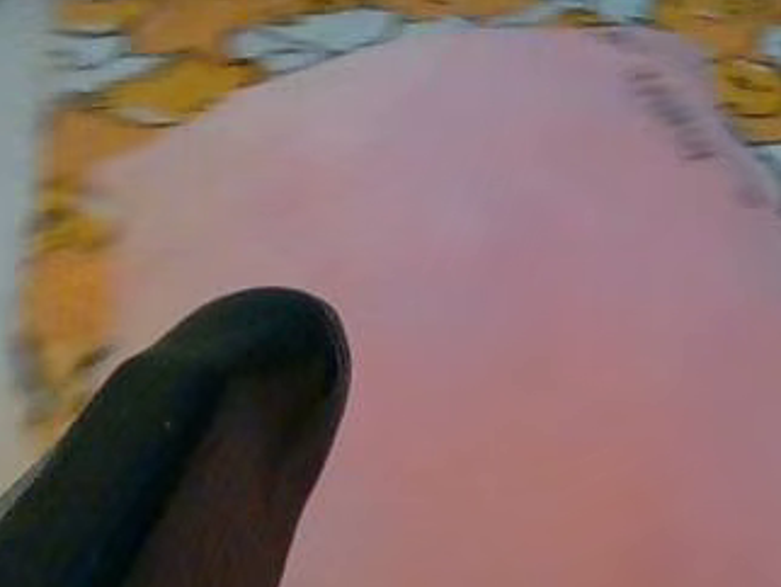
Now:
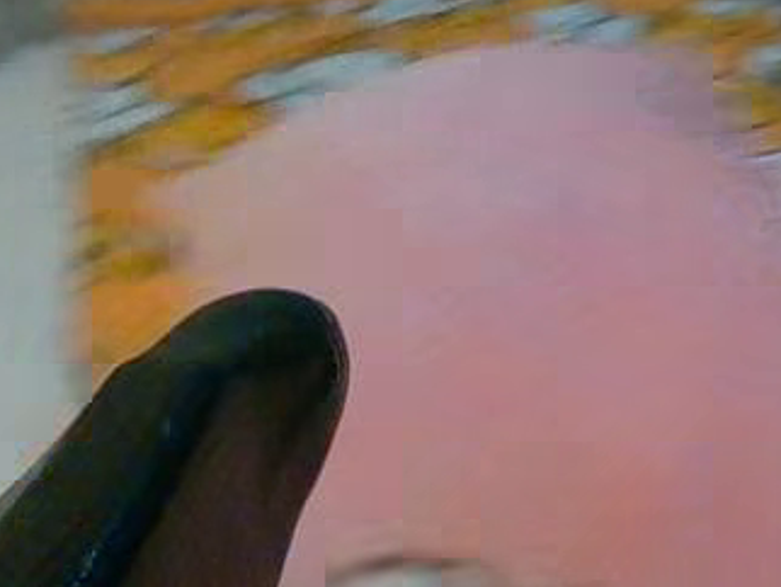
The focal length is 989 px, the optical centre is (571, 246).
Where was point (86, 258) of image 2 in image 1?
[50, 221]
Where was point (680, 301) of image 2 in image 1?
[659, 359]
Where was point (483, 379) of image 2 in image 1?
[426, 443]
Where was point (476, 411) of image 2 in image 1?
[414, 482]
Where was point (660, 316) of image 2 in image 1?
[635, 376]
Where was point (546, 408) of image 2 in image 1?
[495, 485]
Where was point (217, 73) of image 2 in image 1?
[205, 27]
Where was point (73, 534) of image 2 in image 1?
on the gripper
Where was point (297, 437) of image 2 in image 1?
on the gripper
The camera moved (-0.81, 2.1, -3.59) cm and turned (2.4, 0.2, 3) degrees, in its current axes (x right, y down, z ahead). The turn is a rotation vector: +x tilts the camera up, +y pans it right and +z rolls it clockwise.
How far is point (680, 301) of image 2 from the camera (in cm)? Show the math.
Match in image 1: (659, 359)
Lens distortion: small
Corrected for the turn = (659, 359) rotated by (-2.4, -0.2, -3) degrees = (663, 396)
Disparity in y = 396 - 301 = 95 px
Pixels from centre = 396 - 246 = 150 px
Depth = (focal length · move down - pixels from centre · move ahead) / disparity = (989 · 2.1 - 150 · (-3.59)) / 95 = (2076.9 - (-538.5)) / 95 = 2615.4 / 95 = 27.5 cm
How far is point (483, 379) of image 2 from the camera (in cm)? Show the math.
Match in image 1: (426, 443)
Lens distortion: small
Corrected for the turn = (426, 443) rotated by (-2.4, -0.2, -3) degrees = (433, 494)
Disparity in y = 494 - 379 = 115 px
Pixels from centre = 494 - 246 = 248 px
Depth = (focal length · move down - pixels from centre · move ahead) / disparity = (989 · 2.1 - 248 · (-3.59)) / 115 = (2076.9 - (-890.32)) / 115 = 2967.22 / 115 = 25.8 cm
